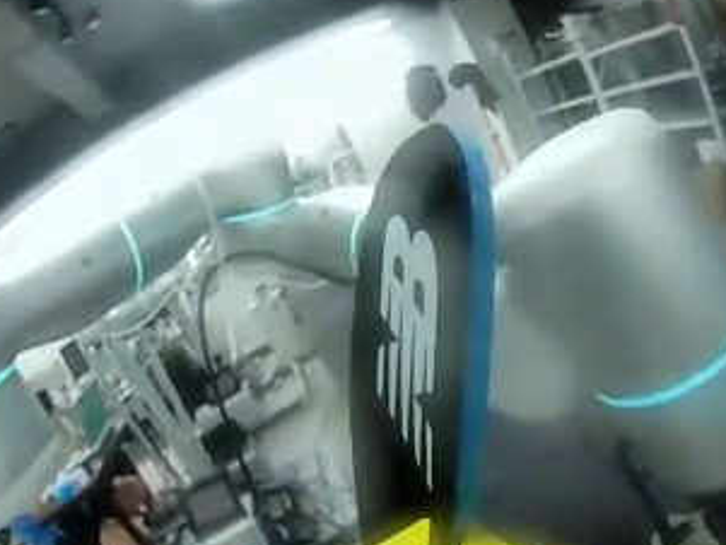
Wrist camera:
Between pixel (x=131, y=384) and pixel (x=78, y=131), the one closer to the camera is pixel (x=131, y=384).
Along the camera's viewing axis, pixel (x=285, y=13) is 4.29 m out.
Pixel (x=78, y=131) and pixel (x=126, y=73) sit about 0.68 m from each other.
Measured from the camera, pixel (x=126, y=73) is 4.12 m away.
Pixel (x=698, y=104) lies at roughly 2.98 m from the camera.
